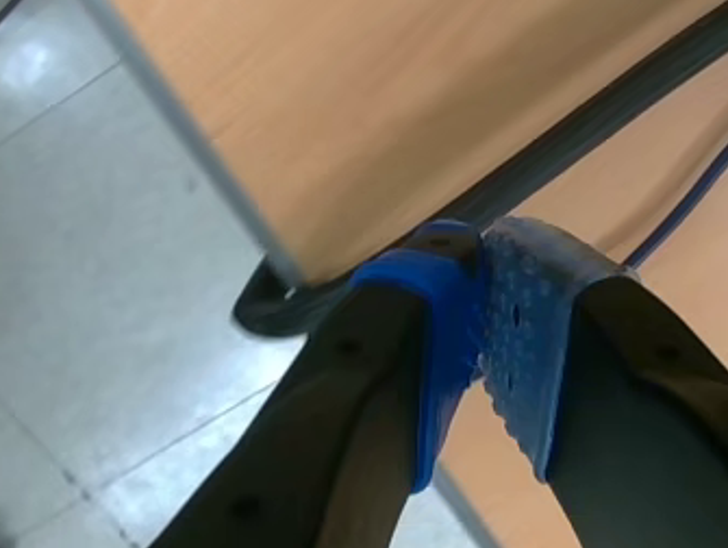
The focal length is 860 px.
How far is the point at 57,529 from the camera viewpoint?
121.8 centimetres

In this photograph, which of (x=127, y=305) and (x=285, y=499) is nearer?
(x=285, y=499)

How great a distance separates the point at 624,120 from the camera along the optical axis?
26.5 centimetres

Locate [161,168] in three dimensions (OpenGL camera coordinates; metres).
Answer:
(-0.237, 0.125, -1.015)

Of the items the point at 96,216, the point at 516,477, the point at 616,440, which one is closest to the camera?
the point at 616,440

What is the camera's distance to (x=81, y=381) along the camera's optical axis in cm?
112.5

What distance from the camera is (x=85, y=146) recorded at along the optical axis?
3.290ft

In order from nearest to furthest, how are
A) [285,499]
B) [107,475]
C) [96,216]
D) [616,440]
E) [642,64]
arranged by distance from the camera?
[285,499] < [616,440] < [642,64] < [96,216] < [107,475]

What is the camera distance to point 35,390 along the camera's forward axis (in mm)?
1129

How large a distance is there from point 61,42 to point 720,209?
0.833m

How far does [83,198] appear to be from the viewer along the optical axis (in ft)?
3.374

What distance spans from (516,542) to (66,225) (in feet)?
2.666

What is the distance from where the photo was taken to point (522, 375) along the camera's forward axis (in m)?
0.117

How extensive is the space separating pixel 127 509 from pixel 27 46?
632 millimetres

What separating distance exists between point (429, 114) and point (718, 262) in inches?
4.96

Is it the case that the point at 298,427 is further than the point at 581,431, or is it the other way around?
the point at 581,431

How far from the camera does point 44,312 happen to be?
1.085 meters

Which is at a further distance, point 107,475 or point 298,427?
point 107,475

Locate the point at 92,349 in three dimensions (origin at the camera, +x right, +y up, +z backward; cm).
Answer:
(-34.3, -9.4, -110.7)

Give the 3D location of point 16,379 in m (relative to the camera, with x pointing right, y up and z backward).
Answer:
(-0.444, -0.134, -1.121)

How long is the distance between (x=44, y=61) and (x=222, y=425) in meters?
0.509

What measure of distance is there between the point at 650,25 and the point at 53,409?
1.028 m

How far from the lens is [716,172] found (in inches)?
11.76
